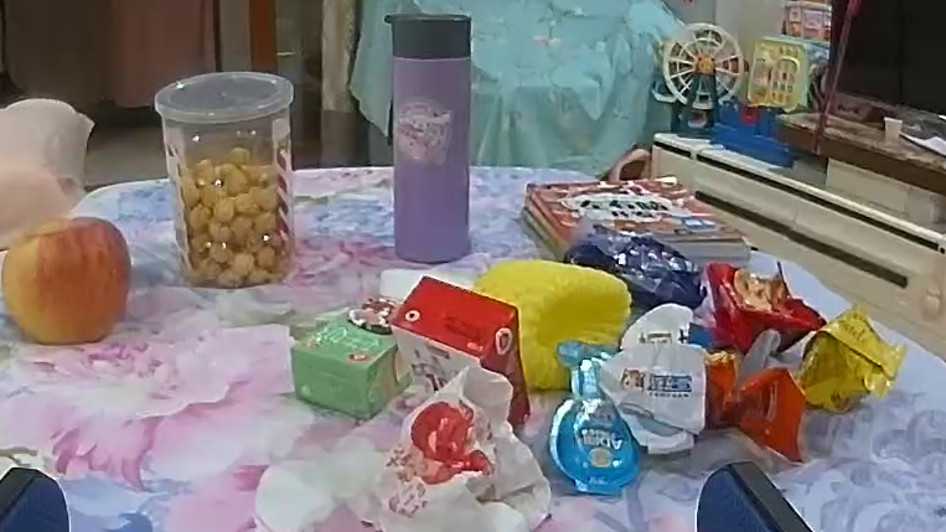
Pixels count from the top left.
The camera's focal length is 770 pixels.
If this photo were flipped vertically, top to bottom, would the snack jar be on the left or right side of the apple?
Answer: right
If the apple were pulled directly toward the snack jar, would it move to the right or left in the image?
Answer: right
